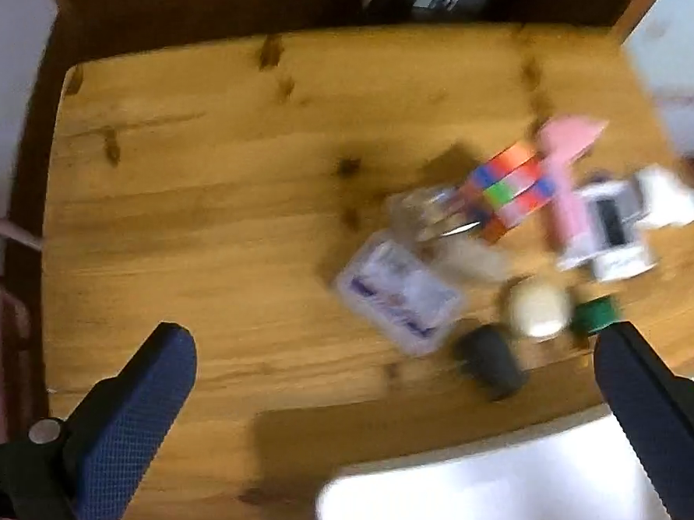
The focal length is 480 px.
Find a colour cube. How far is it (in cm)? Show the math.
Position in the image: (507, 187)
Opposite edges: (488, 161), (525, 217)
Apparent size = sqrt((525 - 488)^2 + (217 - 161)^2) = 67 px
Physical size ≈ 5.3 cm
Distance from the camera = focal length * physical size / apparent size = 480 * 5.3 / 67 = 38.0 cm
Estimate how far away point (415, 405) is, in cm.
34.5
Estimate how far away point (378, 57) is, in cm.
47.3
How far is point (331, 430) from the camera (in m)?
0.33
